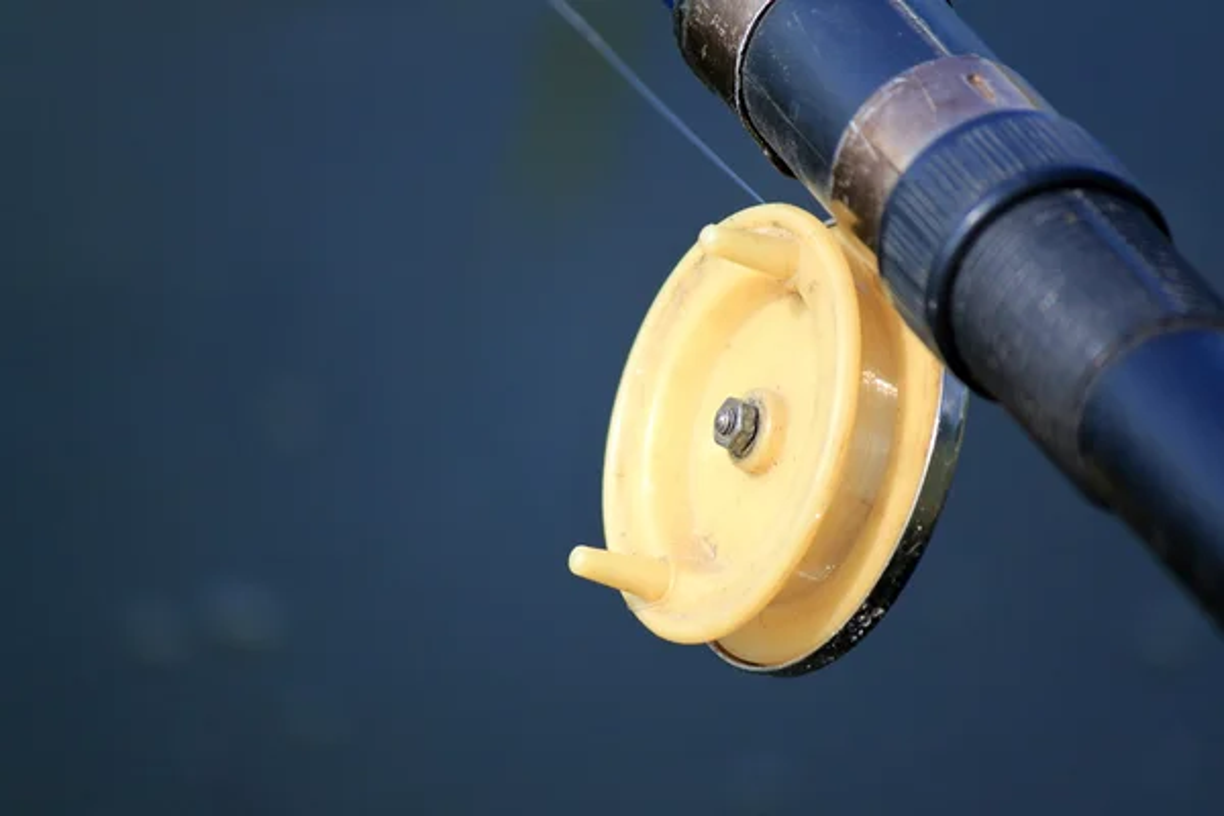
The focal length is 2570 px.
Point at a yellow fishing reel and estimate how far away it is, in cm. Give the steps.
Pixel: (774, 449)
Endpoints: (741, 666), (806, 213)
Size in pixels = √((806 − 741)² + (666 − 213)²) = 458 px
Actual size ≈ 7.2 cm
Depth = focal length × actual size ÷ size in pixels = 2570 × 7.2 ÷ 458 = 40.4 cm
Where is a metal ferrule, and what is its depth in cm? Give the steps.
Pixel: (912, 131)
Endpoints: (825, 205), (996, 64)
Size in pixels = √((996 − 825)² + (205 − 64)²) = 222 px
Actual size ≈ 3.0 cm
Depth = focal length × actual size ÷ size in pixels = 2570 × 3.0 ÷ 222 = 34.7 cm
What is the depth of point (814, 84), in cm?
35.8
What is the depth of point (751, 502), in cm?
41.1
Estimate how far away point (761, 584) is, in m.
0.388
